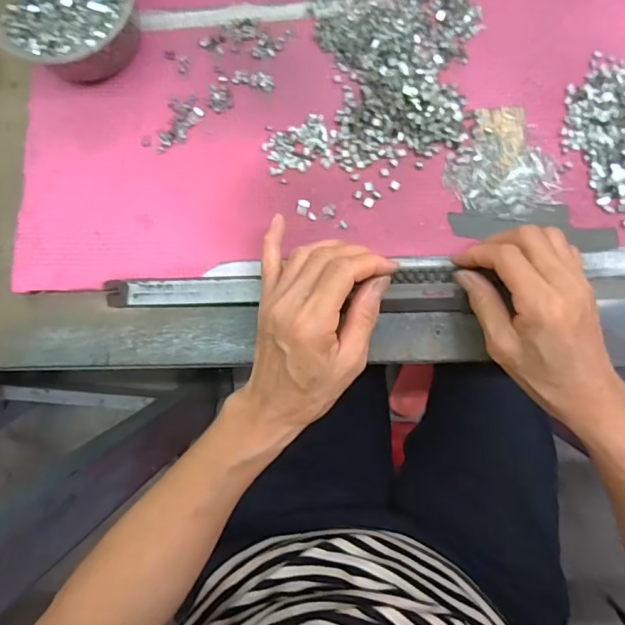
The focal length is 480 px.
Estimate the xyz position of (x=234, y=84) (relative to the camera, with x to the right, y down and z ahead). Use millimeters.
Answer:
(-64, -189, 378)

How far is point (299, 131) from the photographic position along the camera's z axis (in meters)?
0.37

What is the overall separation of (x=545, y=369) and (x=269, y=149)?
0.25m

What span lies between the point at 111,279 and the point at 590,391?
13.23 inches

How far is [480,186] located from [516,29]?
5.46 inches

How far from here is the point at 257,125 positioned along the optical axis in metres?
0.37

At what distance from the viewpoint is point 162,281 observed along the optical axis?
0.36 meters

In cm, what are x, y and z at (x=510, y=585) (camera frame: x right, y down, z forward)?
(18.0, 24.5, 45.7)

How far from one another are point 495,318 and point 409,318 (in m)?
0.07

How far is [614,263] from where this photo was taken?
14.03 inches

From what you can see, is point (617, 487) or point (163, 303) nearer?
point (617, 487)

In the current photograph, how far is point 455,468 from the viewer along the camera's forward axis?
49.7 centimetres

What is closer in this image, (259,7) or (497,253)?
(497,253)

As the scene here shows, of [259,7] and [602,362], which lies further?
[259,7]

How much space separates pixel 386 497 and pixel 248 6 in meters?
0.51

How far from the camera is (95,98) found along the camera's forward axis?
14.91 inches

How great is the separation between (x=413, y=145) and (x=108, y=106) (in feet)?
0.82

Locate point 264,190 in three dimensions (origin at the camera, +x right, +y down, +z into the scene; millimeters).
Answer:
(-38, -98, 368)

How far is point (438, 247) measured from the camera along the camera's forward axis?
36.1cm

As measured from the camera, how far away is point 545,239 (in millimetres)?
310

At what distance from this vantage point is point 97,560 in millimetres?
330
